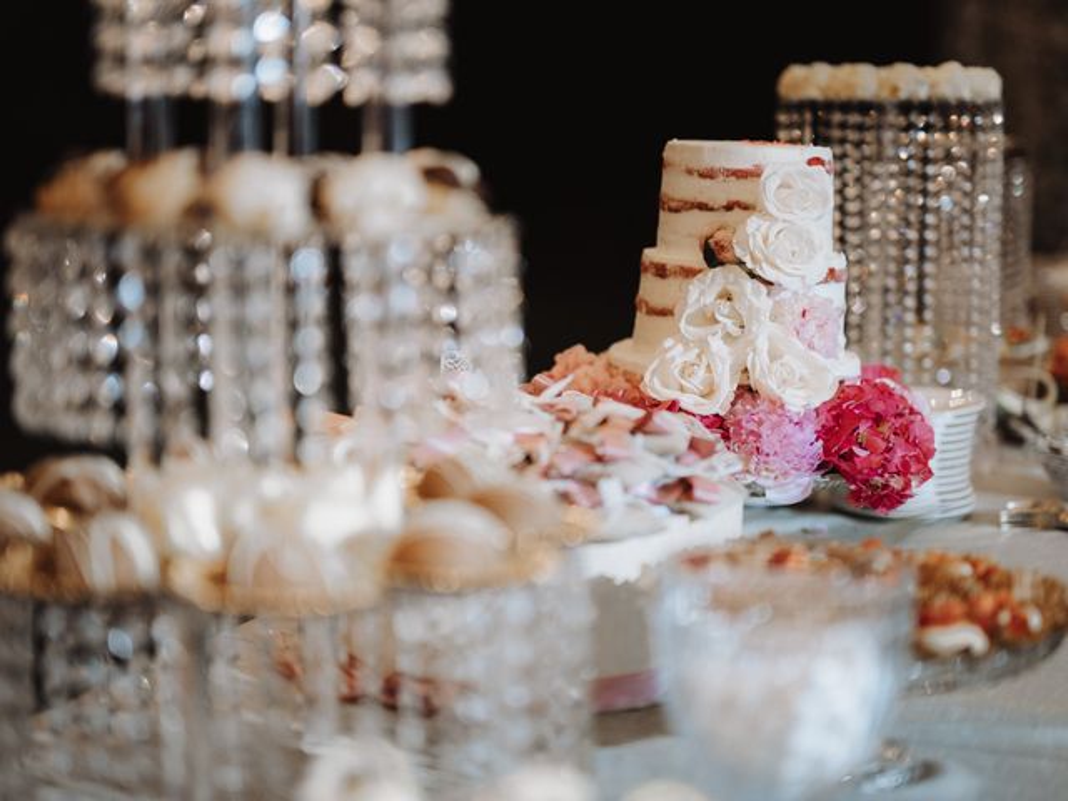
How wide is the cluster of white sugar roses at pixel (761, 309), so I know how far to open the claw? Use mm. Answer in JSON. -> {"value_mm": 157}
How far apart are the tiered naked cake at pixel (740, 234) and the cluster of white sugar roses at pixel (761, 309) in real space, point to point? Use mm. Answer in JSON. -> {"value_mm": 67}
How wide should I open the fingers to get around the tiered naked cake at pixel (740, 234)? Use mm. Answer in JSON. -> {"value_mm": 247}
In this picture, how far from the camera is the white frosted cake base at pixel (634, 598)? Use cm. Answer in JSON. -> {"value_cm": 199.0}
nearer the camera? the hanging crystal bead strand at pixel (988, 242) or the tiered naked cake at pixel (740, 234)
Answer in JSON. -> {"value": "tiered naked cake"}
